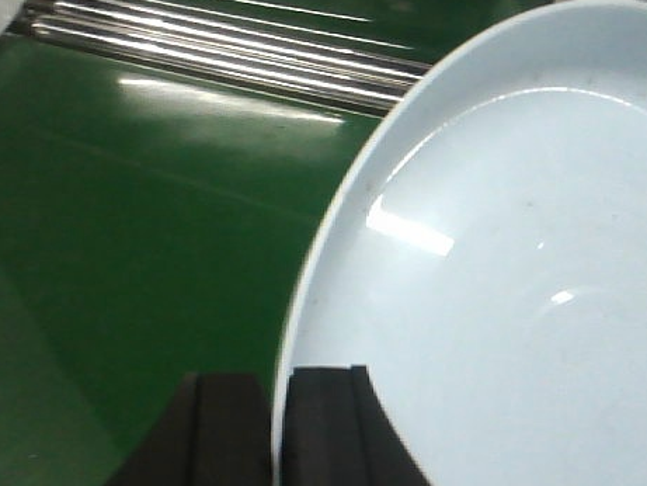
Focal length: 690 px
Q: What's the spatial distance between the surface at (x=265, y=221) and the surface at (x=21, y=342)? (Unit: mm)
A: 182mm
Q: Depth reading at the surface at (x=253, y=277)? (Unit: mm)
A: 461mm
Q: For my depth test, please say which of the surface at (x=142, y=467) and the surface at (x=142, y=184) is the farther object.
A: the surface at (x=142, y=184)
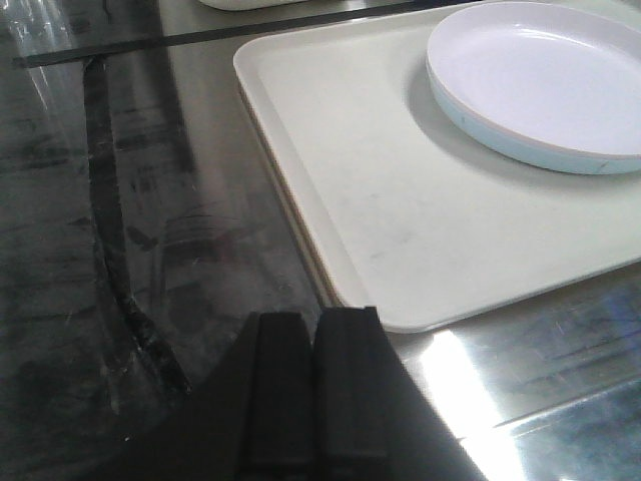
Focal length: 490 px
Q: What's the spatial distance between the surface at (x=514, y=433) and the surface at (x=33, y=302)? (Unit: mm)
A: 225mm
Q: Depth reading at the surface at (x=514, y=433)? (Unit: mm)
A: 205mm
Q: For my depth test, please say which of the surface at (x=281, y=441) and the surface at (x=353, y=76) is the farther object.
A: the surface at (x=353, y=76)
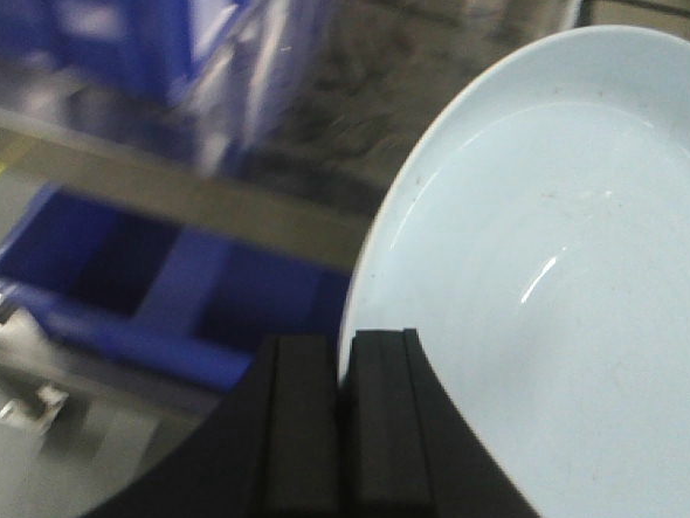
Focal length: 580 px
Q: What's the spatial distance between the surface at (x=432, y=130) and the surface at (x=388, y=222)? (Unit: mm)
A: 23mm
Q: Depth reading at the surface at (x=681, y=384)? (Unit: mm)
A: 175mm
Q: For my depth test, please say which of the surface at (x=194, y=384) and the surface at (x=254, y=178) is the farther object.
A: the surface at (x=194, y=384)
